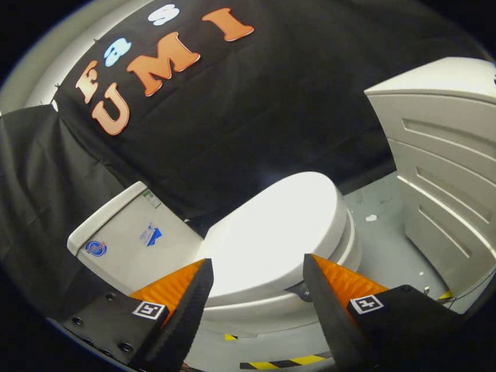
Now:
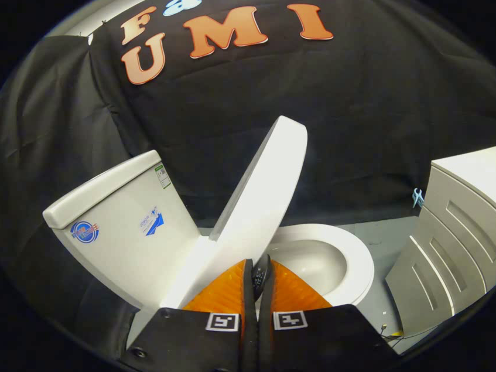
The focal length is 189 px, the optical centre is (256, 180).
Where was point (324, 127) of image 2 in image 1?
[283, 110]
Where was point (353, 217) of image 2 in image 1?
[358, 181]
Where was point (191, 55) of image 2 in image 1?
[146, 94]
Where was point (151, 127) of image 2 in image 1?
[144, 167]
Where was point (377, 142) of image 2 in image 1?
[341, 105]
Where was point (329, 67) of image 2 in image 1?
[261, 57]
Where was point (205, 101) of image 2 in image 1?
[175, 128]
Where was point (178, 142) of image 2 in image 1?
[170, 172]
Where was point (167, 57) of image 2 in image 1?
[128, 102]
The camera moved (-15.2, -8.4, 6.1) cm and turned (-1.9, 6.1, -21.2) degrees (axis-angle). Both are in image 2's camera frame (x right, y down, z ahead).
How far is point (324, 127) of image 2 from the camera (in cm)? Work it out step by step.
Match in image 1: (283, 110)
Lens distortion: too large to triangulate
Depth ≈ 92.6 cm
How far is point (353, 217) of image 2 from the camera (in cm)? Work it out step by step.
Match in image 1: (358, 181)
Lens distortion: too large to triangulate
Depth ≈ 117.8 cm
